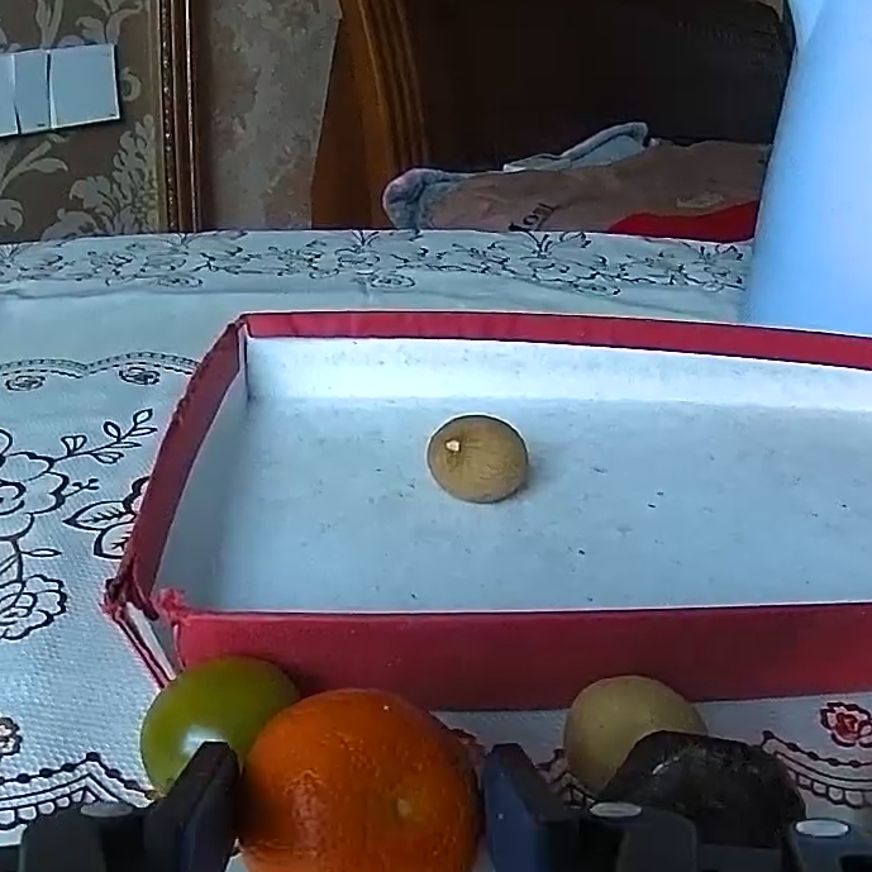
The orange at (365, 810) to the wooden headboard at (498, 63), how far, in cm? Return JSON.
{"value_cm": 141.5}
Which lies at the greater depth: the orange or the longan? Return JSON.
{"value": "longan"}
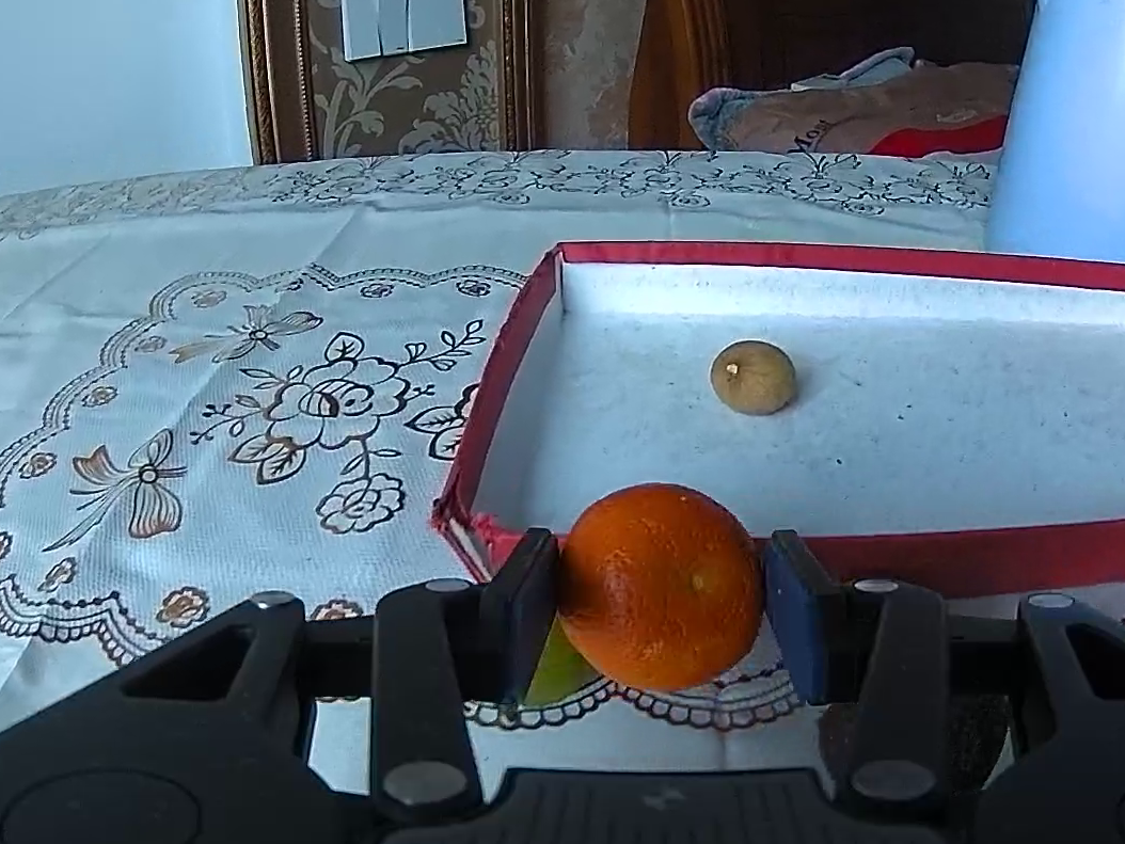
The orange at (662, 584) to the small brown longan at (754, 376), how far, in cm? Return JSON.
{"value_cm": 16.2}
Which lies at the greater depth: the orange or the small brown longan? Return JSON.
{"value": "small brown longan"}
